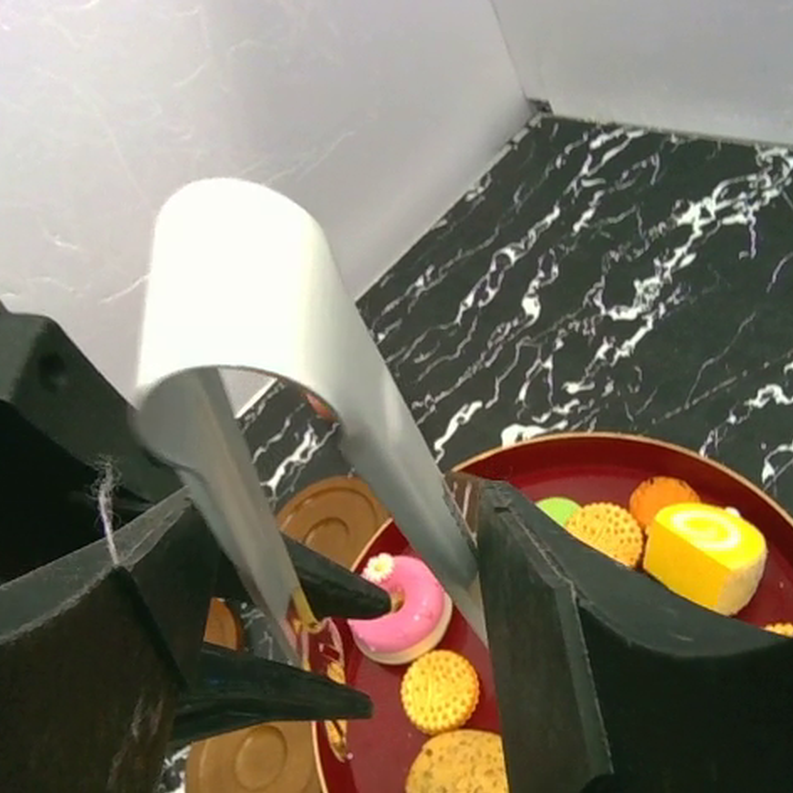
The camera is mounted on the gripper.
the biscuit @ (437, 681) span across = 5 cm
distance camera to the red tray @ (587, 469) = 49 cm
